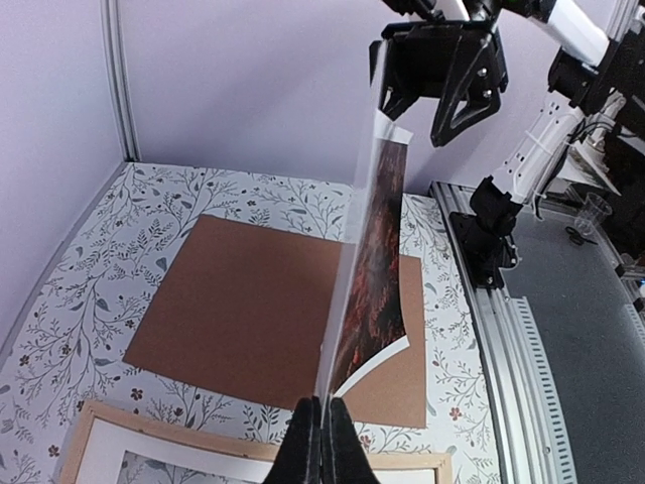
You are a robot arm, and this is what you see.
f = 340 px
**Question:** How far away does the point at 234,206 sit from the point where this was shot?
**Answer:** 62.9 cm

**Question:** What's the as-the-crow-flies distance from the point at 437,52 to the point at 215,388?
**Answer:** 42.5 cm

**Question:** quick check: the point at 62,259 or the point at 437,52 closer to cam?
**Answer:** the point at 437,52

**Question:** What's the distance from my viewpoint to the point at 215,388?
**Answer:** 38.4 cm

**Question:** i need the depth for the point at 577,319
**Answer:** 52.8 cm

